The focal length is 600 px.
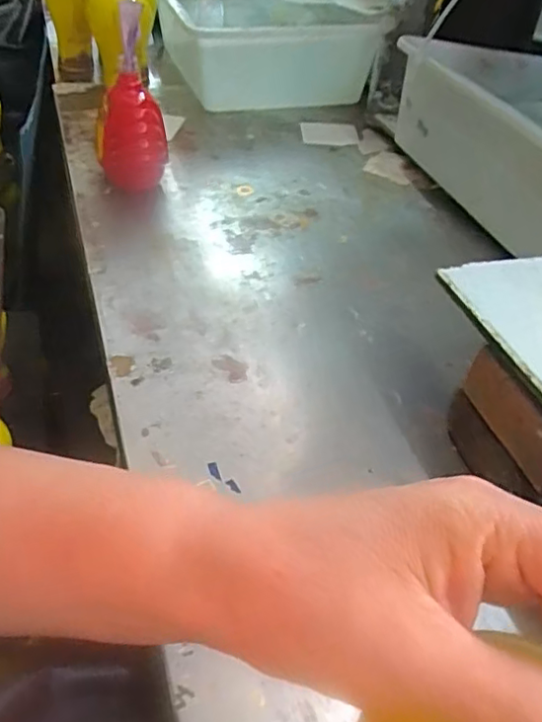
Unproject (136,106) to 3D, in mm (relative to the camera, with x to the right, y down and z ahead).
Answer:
(-180, -342, 800)

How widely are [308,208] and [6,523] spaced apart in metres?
0.732

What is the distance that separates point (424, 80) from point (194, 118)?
427 mm

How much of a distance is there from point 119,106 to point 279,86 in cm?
42.8

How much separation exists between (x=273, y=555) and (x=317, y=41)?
3.551ft

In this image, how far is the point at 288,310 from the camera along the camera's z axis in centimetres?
70.4

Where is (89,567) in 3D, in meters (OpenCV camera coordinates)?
(-0.066, 0.075, 0.218)

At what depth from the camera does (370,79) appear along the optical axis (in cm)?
112.7

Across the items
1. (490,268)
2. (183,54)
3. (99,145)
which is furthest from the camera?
(183,54)

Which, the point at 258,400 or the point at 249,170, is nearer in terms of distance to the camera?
the point at 258,400

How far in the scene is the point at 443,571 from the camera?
0.164 m

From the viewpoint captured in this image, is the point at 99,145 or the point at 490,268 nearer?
the point at 490,268

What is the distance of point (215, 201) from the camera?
894 millimetres

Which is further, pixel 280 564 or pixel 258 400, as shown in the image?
pixel 258 400

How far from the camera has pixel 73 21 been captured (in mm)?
1100

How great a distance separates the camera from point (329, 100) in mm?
1189

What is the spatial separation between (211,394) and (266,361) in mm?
78

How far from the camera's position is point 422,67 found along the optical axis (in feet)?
2.905

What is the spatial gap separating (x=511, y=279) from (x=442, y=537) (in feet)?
1.450

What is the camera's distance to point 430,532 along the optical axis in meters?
0.167

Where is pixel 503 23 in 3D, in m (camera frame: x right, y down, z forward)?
(0.391, -0.570, 1.023)

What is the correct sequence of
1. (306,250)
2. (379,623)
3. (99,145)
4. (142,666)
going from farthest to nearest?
(99,145) > (306,250) > (142,666) > (379,623)

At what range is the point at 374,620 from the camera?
0.159m
